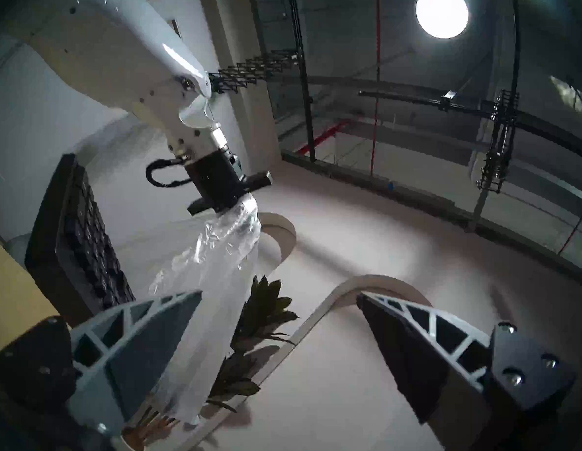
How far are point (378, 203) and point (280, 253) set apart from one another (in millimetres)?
1100

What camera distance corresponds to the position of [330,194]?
258.6 cm

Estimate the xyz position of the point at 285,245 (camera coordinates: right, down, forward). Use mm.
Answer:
(-56, 198, 2382)

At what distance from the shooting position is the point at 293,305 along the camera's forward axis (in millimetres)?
1712

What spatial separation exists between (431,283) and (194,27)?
2.878 meters

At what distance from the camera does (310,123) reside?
2371mm

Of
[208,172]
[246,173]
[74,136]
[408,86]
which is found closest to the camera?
[208,172]

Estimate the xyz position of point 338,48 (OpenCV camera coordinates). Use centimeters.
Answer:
(83.2, -301.8, 375.5)

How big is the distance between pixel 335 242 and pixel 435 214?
101.0cm

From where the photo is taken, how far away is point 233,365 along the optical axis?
136.3cm

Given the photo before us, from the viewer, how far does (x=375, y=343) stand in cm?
161.8

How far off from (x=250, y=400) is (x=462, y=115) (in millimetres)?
4202

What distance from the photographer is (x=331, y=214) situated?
7.749ft

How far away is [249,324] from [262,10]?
17.191 feet

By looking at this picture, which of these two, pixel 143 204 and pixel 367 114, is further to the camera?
pixel 367 114

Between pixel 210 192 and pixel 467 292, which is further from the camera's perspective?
pixel 467 292

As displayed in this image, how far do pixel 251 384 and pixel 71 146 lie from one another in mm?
2120

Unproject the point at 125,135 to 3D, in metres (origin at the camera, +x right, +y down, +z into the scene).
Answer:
(-1.373, -0.754, 1.771)

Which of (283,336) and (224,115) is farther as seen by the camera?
(224,115)

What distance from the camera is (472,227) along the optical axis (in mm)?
1913

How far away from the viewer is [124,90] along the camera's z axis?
0.224 m

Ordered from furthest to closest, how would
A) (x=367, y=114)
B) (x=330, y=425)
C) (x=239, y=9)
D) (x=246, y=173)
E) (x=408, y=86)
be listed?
1. (x=367, y=114)
2. (x=408, y=86)
3. (x=246, y=173)
4. (x=239, y=9)
5. (x=330, y=425)

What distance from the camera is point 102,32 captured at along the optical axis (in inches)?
5.93
